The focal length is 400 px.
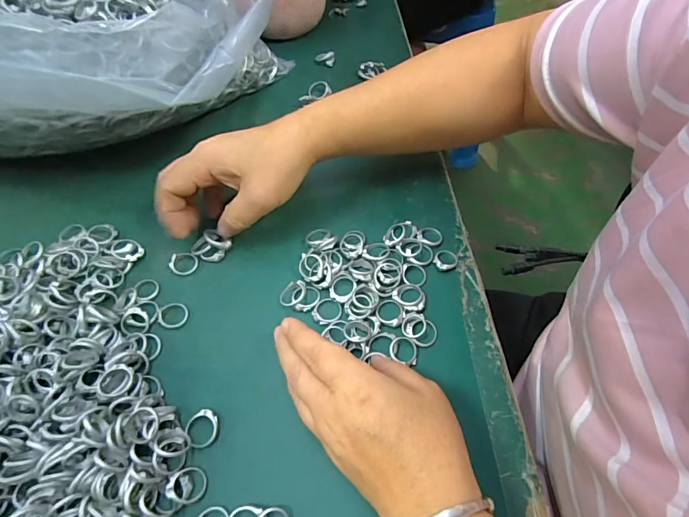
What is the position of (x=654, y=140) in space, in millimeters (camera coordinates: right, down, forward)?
(183, -70, 217)

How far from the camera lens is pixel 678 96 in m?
0.19

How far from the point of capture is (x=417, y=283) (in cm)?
31.6

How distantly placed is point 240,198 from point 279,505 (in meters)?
0.20

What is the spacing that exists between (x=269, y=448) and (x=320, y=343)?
3.17 inches

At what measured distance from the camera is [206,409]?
10.76 inches

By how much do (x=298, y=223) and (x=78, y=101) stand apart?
17.9cm

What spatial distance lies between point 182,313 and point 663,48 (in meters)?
0.35

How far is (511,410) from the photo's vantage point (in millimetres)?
260

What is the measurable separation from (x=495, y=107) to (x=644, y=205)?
0.13 metres

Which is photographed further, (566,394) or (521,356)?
(521,356)

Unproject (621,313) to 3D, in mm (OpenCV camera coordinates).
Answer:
(161, 32, 216)

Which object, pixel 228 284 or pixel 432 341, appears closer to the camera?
pixel 432 341

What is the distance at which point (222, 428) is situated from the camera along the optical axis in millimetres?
269

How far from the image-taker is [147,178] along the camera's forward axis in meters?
0.39

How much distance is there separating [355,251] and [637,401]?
8.39 inches

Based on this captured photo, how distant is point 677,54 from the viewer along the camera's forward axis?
18.2cm

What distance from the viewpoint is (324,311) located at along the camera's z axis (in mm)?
309

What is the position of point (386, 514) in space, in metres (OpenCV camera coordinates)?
(0.021, 0.127, 0.197)

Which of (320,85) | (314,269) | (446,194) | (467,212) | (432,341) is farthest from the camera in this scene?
(467,212)

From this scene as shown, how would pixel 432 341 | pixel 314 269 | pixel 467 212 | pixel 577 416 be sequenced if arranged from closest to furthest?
pixel 577 416 → pixel 432 341 → pixel 314 269 → pixel 467 212

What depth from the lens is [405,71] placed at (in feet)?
1.00
